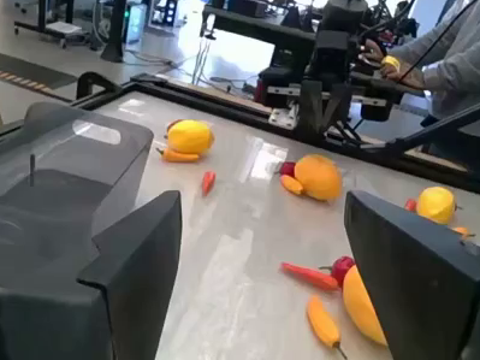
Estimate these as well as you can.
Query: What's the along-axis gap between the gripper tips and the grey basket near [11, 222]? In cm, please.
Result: Close to 13.1 cm.
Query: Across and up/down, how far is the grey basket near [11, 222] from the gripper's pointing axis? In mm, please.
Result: Move the gripper 158 mm to the left and 81 mm down.
